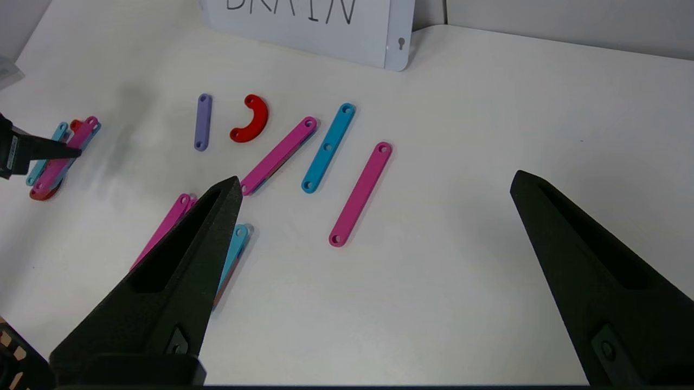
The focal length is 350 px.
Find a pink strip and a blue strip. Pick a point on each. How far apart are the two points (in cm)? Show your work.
Pink strip: at (381, 153), depth ≈ 39.6 cm
Blue strip: at (345, 112), depth ≈ 43.2 cm
Difference in the image plane ≈ 6.8 cm
Depth difference = 43.2 − 39.6 = 3.6 cm
Distance = √(difference in the image plane² + depth difference²) = √(6.8² + 3.6²) = 7.7 cm
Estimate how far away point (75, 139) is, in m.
0.557
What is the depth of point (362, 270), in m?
0.374
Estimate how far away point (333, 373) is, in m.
0.355
